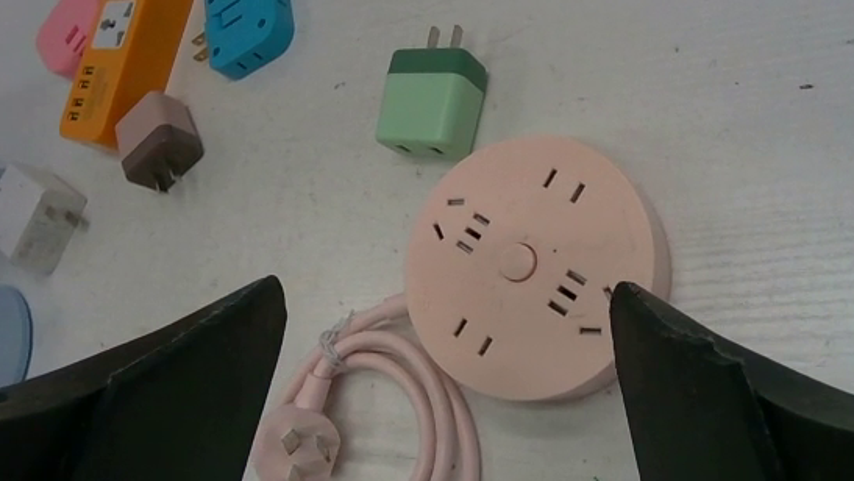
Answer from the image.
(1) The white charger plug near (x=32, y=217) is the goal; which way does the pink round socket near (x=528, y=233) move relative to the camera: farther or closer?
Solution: farther
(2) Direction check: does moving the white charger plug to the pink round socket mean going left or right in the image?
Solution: right
